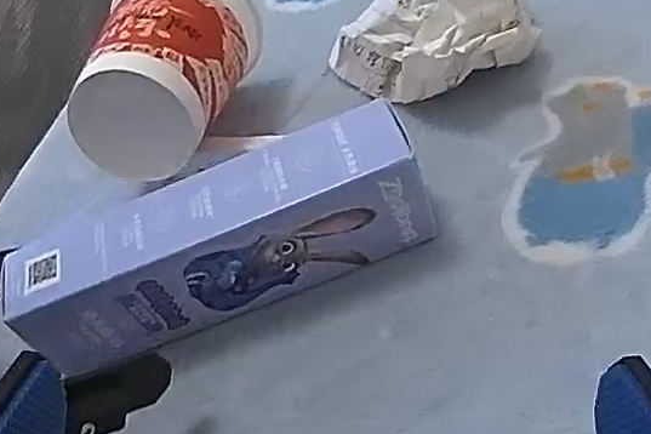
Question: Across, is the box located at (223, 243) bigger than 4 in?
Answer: no

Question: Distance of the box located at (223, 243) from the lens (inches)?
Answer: The depth is 9 in.

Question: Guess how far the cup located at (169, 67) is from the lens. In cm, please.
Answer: I'd say 27 cm.

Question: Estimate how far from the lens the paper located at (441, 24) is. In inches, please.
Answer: Roughly 11 in.

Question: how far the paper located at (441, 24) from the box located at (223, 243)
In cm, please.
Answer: That's roughly 12 cm.

